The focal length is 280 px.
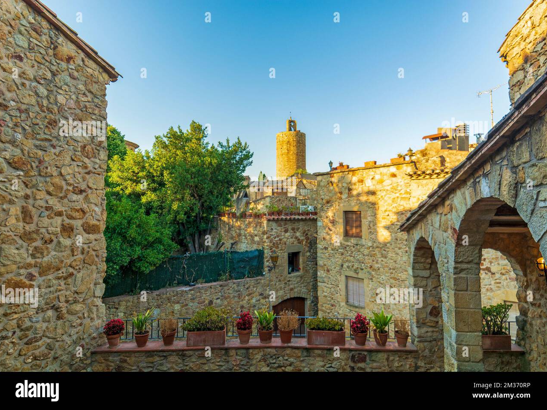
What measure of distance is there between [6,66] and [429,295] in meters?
8.34

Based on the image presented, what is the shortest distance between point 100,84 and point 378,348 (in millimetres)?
7639

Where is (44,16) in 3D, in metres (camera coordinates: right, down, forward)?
(-3.54, -2.92, 4.34)

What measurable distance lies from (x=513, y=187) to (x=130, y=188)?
14.9 metres

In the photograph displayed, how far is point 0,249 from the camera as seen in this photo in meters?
3.78

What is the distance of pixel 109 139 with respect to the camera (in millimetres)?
15792

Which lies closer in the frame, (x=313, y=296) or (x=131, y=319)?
(x=131, y=319)

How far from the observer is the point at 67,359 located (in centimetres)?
474

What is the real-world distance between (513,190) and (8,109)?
620 cm

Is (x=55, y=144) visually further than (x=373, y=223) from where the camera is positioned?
No

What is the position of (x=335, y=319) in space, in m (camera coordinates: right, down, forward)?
(1.52, 2.79, 6.86)

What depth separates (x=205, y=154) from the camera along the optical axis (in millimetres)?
15218

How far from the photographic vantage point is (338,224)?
11.8 m

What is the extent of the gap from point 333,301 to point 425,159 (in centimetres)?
664

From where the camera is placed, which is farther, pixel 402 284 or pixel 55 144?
pixel 402 284

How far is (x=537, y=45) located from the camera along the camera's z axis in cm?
411

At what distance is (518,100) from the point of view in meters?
2.27

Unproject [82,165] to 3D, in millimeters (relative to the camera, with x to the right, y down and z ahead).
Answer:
(-3404, -710, 5004)

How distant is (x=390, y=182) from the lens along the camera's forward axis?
10345 mm

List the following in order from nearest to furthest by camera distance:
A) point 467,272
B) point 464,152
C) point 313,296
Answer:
point 467,272, point 464,152, point 313,296

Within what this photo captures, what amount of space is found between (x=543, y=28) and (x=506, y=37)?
0.80 m

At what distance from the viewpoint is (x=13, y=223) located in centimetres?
394
